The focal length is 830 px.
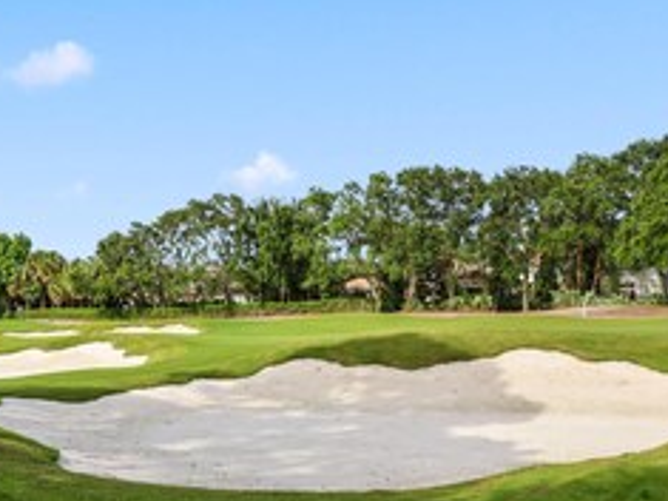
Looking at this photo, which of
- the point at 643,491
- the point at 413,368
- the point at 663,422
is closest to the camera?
the point at 643,491

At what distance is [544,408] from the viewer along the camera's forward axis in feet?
72.4

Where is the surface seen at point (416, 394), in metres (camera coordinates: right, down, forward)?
(2.09, 3.96, 23.04)

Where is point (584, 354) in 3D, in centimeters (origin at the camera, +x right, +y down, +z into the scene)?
(659, 292, 2404)

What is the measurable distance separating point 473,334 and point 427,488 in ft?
48.2

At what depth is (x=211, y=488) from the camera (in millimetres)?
11534

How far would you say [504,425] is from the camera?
64.3 feet

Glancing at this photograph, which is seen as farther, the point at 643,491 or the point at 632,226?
the point at 632,226

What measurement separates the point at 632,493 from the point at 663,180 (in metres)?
70.1

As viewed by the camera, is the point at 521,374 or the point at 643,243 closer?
the point at 521,374

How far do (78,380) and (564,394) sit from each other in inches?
540

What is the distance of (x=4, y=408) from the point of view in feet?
62.5

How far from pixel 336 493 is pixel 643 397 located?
45.5 ft

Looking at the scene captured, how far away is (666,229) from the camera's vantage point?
239 feet

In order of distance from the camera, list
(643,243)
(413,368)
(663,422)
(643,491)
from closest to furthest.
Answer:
1. (643,491)
2. (663,422)
3. (413,368)
4. (643,243)

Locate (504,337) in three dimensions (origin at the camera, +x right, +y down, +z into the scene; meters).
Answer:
(4.86, 2.66, 25.82)

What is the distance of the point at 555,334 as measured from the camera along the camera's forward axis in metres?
26.2

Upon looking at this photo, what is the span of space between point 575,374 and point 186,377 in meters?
10.9

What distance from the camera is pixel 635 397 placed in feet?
73.9

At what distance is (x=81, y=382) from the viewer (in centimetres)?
2341

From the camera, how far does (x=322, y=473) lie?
44.8 feet

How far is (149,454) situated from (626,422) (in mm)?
11462
